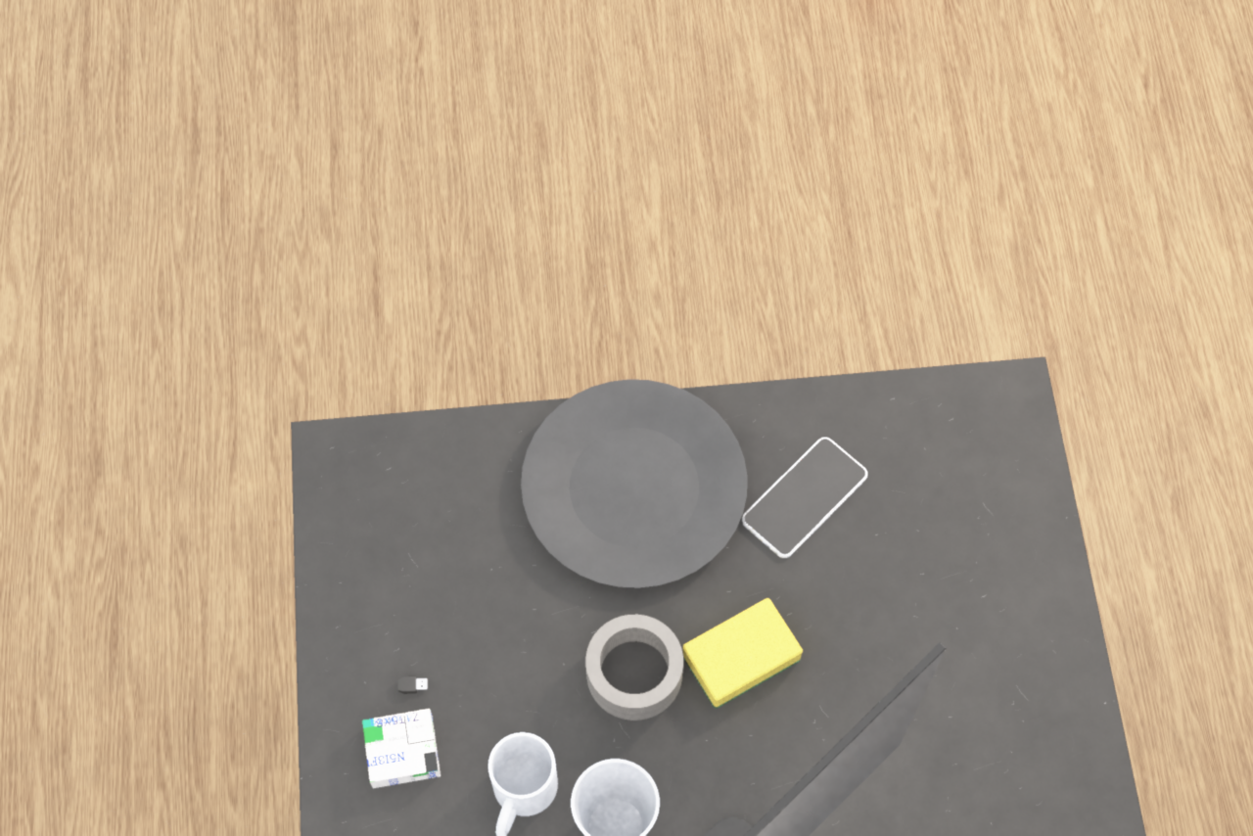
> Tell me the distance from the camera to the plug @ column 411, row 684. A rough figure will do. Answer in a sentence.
The camera is 7 ft from the plug @ column 411, row 684.
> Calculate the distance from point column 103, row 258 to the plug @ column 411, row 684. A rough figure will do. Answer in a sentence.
They're about 5 ft apart.
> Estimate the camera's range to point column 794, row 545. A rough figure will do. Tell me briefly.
Around 7 ft.
